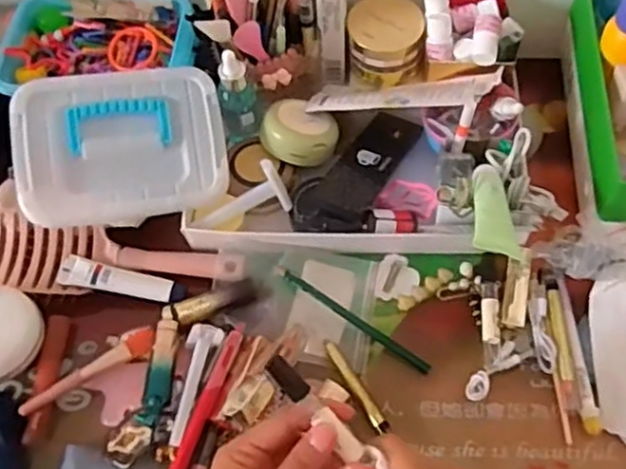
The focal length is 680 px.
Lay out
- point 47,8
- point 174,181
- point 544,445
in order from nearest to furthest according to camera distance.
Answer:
point 544,445 < point 174,181 < point 47,8

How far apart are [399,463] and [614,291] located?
10.13 inches

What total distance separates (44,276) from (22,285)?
18 millimetres

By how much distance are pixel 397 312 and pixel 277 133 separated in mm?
193

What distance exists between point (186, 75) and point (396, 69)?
0.194 m

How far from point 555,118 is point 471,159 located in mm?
152

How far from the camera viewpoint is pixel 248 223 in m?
0.630

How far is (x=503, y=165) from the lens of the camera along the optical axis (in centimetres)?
55.0

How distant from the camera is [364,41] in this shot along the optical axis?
632mm

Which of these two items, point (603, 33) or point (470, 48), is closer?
point (603, 33)

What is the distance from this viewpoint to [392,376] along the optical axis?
0.575 metres

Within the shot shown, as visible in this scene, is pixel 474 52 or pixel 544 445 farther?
pixel 474 52

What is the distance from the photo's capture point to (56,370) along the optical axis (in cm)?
58.1

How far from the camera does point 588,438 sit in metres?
0.527

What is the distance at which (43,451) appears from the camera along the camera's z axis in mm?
563

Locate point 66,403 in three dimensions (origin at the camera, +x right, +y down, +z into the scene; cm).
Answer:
(-19.8, 13.6, 58.6)

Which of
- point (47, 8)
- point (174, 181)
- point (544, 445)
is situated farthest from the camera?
point (47, 8)

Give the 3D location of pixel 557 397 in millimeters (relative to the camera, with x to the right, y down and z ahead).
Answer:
(197, 129, 539)

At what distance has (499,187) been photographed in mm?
523

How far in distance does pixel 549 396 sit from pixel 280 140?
0.317m

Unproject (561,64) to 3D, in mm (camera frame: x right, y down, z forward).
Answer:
(264, -180, 688)

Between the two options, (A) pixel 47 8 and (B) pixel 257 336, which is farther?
(A) pixel 47 8

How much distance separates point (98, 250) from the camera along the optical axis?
2.002 ft
